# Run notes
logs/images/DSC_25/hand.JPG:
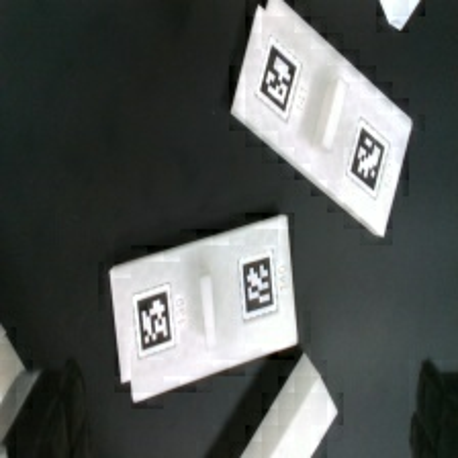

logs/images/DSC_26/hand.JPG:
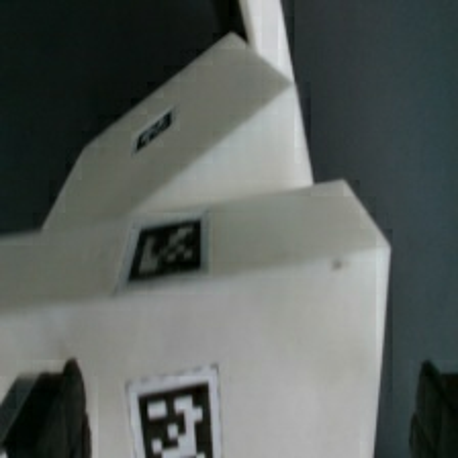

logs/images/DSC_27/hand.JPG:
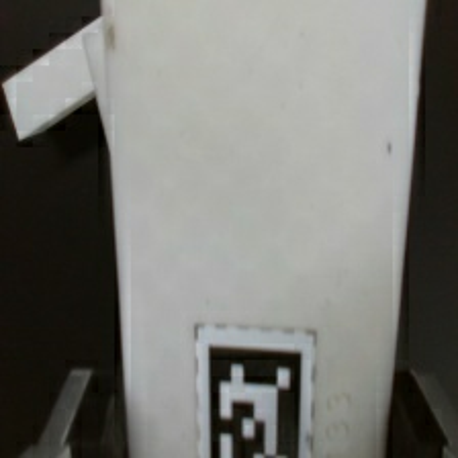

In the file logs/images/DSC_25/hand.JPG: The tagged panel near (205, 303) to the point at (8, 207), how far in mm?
139 millimeters

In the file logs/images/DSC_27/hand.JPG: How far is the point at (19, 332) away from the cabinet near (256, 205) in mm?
254 millimeters

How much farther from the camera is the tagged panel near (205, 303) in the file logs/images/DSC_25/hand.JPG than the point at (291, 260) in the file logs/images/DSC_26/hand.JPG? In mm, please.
116 millimeters

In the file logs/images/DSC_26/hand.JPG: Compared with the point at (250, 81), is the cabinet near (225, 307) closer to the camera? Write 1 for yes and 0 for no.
1

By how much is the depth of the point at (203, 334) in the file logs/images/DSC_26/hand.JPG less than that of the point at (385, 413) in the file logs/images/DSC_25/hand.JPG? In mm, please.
166 millimeters

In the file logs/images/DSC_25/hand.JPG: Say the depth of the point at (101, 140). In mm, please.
226 millimeters

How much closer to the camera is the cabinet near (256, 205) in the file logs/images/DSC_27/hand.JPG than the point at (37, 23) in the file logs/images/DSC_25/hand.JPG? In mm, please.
154 millimeters

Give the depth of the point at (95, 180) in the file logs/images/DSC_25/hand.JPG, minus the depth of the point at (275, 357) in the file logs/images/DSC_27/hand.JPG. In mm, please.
158 millimeters

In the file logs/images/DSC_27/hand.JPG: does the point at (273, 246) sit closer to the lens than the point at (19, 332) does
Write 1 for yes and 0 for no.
1

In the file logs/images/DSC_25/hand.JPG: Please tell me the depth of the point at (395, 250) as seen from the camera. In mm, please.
256 millimeters

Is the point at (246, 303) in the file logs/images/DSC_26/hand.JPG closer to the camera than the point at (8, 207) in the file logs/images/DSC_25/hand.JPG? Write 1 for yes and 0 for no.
1

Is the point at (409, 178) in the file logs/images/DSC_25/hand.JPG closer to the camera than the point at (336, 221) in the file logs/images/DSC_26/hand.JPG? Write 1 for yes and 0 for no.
0

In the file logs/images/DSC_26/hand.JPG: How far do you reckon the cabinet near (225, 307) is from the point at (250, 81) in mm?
78 millimeters

